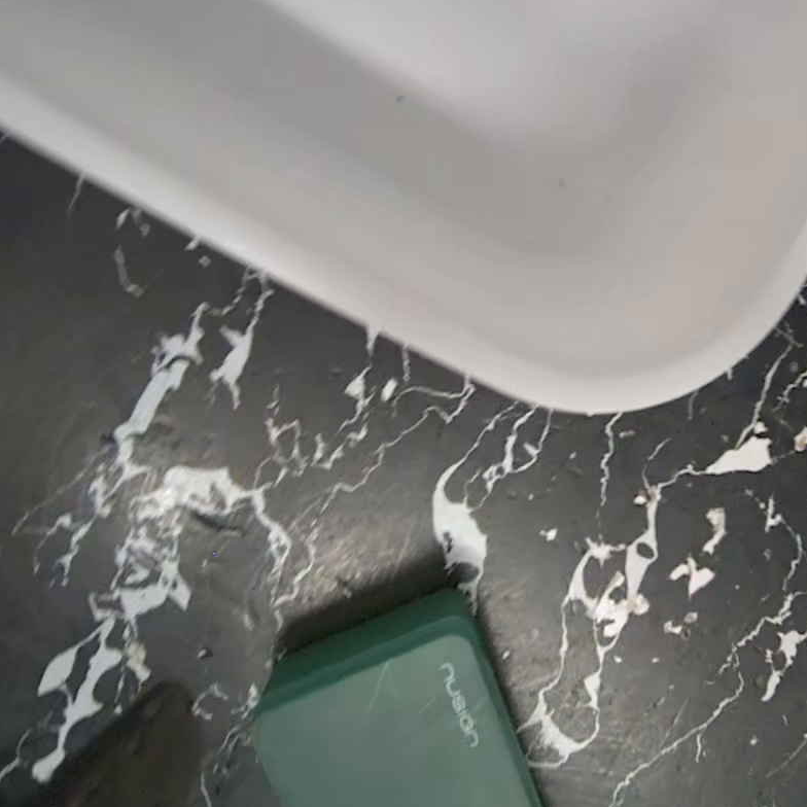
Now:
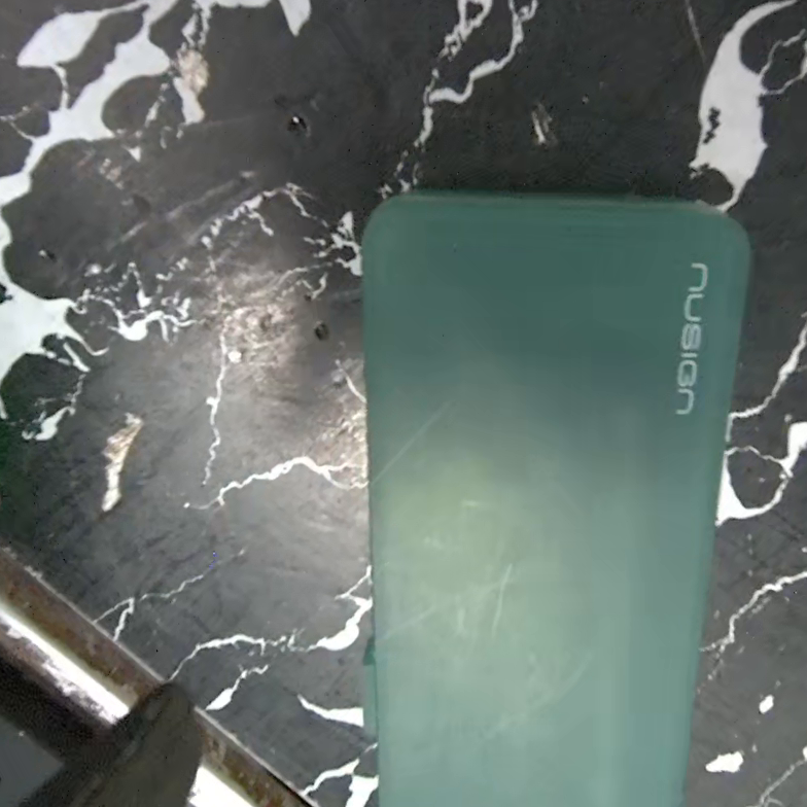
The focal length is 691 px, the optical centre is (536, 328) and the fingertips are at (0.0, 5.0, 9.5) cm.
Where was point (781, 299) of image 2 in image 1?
[536, 616]
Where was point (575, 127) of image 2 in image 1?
[366, 580]
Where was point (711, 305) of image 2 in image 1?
[463, 680]
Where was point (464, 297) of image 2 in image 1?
[319, 742]
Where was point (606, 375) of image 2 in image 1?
[419, 748]
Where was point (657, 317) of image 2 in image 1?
[434, 703]
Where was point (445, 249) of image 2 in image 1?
[297, 723]
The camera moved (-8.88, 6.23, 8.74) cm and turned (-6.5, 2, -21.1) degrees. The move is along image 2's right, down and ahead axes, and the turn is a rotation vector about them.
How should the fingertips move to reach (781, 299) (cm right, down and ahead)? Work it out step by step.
Same point in image 1: (536, 616)
Lens distortion: small
Without the rotation = (536, 616) rotated by (6.5, -2, 21.1) degrees = (427, 507)
Disparity in x = 427 − 781 = -354 px
Pixels from centre = 427 − 536 = -109 px
Depth = (focal length × move right − pixels from centre × move ahead) ÷ disparity = (691 × (-8.88) − (-109) × 8.74) ÷ (-354) = (-6136.08 − (-952.66)) ÷ (-354) = -5183.42 ÷ (-354) = 14.6 cm
Right of the camera = (x − centre x) × depth ÷ focal length = (781 − 536) × 14.6 ÷ 691 = 5.2 cm
Down from the camera = (y − centre y) × depth ÷ focal length = (299 − 328) × 14.6 ÷ 691 = -0.6 cm
From the fingertips = (right, down, depth) − fingertips = (5.2, -0.6, 14.6) − (0.0, 5.0, 9.5) = (5.2, -5.6, 5.1) cm
Would closing now pinch that exact spot? no
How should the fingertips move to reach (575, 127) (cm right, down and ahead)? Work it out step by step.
Same point in image 1: (366, 580)
Lens distortion: small
Without the rotation = (366, 580) rotated by (6.5, -2, 21.1) degrees = (282, 418)
Disparity in x = 282 − 575 = -293 px
Pixels from centre = 282 − 536 = -254 px
Depth = (focal length × move right − pixels from centre × move ahead) ÷ disparity = (691 × (-8.88) − (-254) × 8.74) ÷ (-293) = (-6136.08 − (-2219.96)) ÷ (-293) = -3916.12 ÷ (-293) = 13.4 cm
Right of the camera ≈ 0.8 cm
Down from the camera ≈ -3.7 cm
From the fingertips = (right, down, depth) − fingertips = (0.8, -3.7, 13.4) − (0.0, 5.0, 9.5) = (0.8, -8.7, 3.9) cm
Would closing now pinch that exact spot? no
